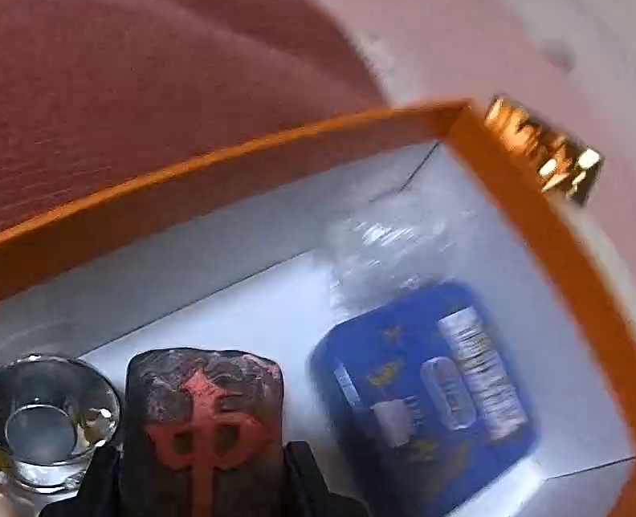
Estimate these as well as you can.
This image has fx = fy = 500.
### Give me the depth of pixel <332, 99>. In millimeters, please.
Depth: 158mm.

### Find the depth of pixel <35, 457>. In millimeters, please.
It's roughly 87mm from the lens.

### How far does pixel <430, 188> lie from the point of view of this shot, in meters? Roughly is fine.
The depth is 0.15m.

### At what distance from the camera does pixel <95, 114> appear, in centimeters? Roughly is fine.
11cm or so.

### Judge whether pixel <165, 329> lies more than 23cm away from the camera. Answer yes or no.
no

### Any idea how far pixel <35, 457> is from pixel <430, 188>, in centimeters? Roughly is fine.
It comes to 13cm.

